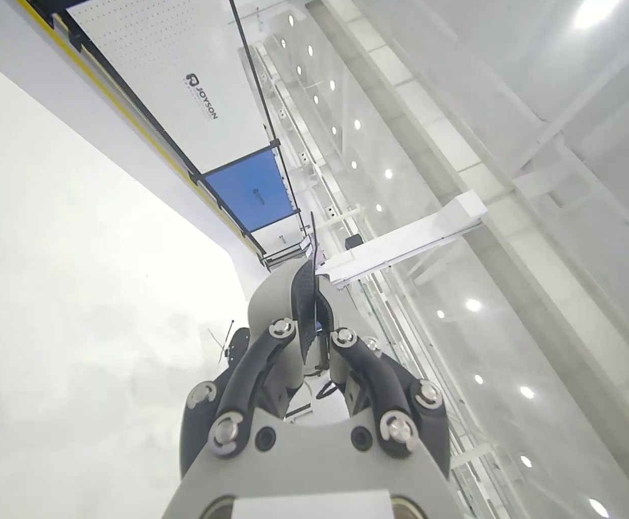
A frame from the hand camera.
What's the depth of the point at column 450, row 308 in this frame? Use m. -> 4.098 m
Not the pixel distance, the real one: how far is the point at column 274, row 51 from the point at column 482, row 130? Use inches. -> 195.6 in
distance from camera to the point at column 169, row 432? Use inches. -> 10.7 in
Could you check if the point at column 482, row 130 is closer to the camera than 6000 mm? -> yep
